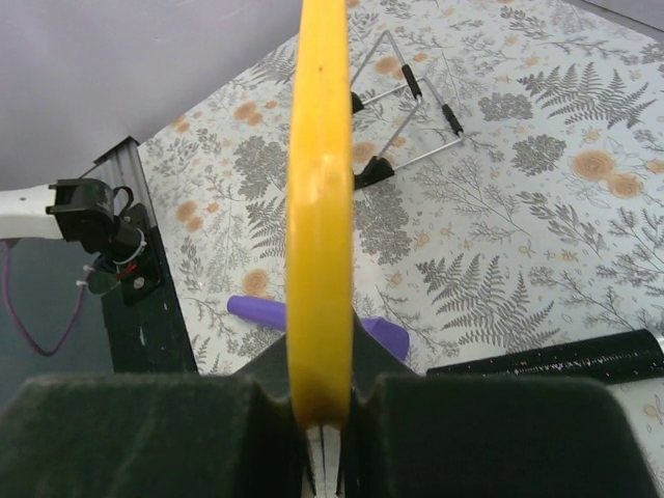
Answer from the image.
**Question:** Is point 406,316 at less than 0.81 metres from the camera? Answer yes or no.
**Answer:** Yes

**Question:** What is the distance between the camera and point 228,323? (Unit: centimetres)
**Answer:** 52.9 centimetres

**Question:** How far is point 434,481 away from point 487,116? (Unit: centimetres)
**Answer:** 57.7 centimetres

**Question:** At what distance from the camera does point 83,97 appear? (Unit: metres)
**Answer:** 0.756 metres

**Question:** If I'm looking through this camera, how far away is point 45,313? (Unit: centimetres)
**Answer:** 68.3 centimetres

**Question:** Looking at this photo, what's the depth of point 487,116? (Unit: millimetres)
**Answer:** 535 millimetres

